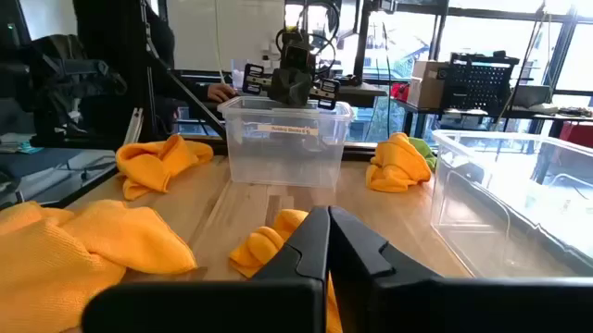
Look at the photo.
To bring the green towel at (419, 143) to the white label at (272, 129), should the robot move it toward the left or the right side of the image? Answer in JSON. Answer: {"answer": "left"}
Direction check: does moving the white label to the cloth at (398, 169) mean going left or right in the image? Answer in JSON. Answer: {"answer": "right"}
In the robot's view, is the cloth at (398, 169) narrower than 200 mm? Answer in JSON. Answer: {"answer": true}
